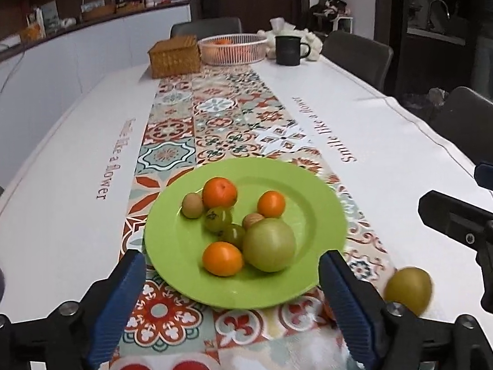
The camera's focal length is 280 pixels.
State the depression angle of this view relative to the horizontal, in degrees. 39
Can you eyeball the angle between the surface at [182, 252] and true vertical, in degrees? 68
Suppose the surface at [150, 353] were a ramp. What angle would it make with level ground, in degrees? 0
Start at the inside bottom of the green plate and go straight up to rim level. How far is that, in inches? 0.6
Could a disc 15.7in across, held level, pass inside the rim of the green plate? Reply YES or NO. NO
